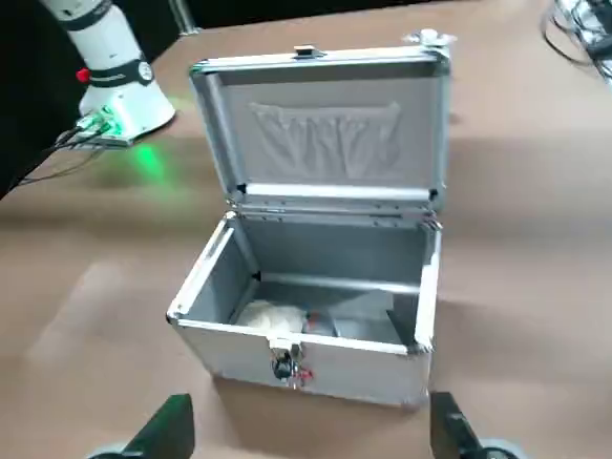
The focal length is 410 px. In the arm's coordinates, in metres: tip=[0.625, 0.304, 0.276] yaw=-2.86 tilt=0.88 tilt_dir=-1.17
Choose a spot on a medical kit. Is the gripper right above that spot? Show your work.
Medical kit: at (314, 316)
Spot straight below the gripper: below the picture
Error right in the picture ≈ -0.058 m
Error up in the picture ≈ 0.219 m
Picture right, in the arm's axes = (cos(yaw), sin(yaw)) = (cos(-2.86), sin(-2.86)) = (-0.961, -0.278)
Picture up, in the arm's axes = (-sin(yaw), cos(yaw)) = (0.278, -0.961)
Move = error right × picture right + error up × picture up = -0.058 × (-0.961, -0.278) + 0.219 × (0.278, -0.961) = (0.117, -0.194) m
Target = tip + move = (0.625, 0.304) + (0.117, -0.194) = (0.742, 0.110) m
Distance to move = √(0.117² + (-0.194)²) = 0.227 m
Lined up (within 0.02 m)? 0.227 ≥ 0.02, so no
